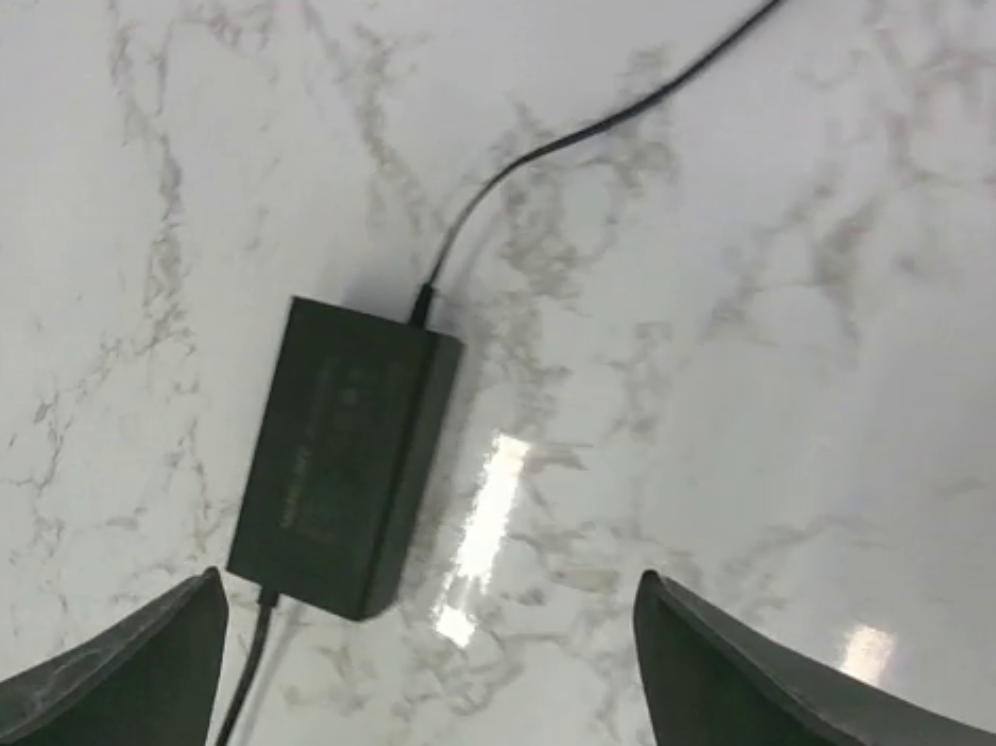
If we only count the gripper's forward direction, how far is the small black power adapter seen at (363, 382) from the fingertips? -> 130 mm
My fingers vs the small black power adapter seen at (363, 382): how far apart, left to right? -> 22 mm to the left
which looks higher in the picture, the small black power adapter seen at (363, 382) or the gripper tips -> the small black power adapter seen at (363, 382)
